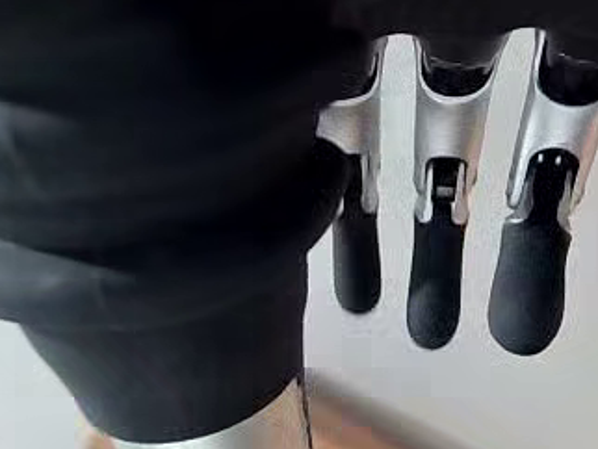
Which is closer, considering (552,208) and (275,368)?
(275,368)

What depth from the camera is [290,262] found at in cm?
6.6

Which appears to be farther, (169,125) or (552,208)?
(552,208)

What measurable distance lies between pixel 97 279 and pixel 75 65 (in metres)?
0.022

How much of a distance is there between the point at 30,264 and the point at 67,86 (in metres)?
0.021

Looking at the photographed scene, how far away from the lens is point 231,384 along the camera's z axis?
0.235 ft

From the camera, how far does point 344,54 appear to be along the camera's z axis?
0.197ft

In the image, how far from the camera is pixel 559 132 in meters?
0.126

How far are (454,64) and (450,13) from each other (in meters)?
0.053

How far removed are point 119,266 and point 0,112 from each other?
0.017 m

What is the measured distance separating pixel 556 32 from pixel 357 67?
0.136 feet

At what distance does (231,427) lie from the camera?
0.245ft

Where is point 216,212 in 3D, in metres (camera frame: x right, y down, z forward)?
(-0.008, -0.001, 0.060)

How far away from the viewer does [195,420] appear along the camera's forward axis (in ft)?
0.240

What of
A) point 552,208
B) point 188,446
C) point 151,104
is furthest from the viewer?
point 552,208

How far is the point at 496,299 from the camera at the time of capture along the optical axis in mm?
133

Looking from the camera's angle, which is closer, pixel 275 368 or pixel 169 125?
pixel 169 125

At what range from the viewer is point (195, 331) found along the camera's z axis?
0.067 m

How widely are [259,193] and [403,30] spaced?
0.032 m

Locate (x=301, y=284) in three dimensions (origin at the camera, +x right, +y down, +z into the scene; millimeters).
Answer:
(0, 8, 75)

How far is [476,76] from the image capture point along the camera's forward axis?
13.5 centimetres

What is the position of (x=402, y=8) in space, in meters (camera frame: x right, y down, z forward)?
(0.013, -0.025, 0.072)

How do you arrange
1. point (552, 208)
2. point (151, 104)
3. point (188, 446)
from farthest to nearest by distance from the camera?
1. point (552, 208)
2. point (188, 446)
3. point (151, 104)
